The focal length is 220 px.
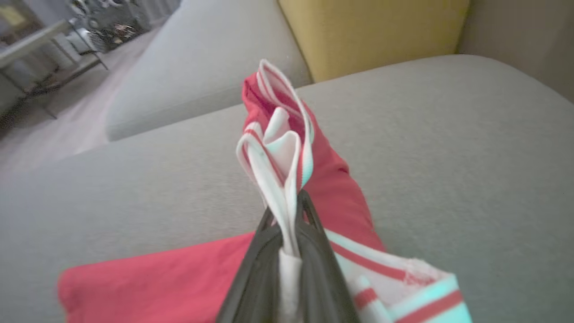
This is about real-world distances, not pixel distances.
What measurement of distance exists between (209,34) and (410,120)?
2.265 feet

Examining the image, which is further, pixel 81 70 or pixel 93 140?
pixel 81 70

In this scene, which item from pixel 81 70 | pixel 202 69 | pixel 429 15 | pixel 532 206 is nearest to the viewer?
pixel 532 206

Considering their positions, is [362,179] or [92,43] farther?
[92,43]

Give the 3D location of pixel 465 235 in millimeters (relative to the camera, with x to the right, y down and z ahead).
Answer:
(147, 47, 179)

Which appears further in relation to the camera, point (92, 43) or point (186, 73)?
point (92, 43)

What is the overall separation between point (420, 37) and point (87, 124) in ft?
5.970

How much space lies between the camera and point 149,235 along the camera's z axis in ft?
0.794

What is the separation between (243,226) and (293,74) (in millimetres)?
429

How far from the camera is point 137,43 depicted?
7.646 ft

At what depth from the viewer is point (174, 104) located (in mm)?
528

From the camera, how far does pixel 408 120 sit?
268mm

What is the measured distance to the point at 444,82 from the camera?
1.008ft

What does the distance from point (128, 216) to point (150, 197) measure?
32 millimetres

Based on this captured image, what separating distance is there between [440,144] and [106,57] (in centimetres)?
323.5

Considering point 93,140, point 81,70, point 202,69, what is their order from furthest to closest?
1. point 81,70
2. point 93,140
3. point 202,69

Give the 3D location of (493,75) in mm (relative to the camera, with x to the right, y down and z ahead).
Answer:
(296, -150, 305)

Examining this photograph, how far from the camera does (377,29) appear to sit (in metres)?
0.403

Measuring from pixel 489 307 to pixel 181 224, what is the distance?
0.278m

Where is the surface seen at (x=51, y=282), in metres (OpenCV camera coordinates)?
(-0.270, 0.118, 0.238)

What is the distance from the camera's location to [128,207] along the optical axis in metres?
0.276

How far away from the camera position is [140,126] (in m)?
0.543

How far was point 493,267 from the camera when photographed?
0.163 m
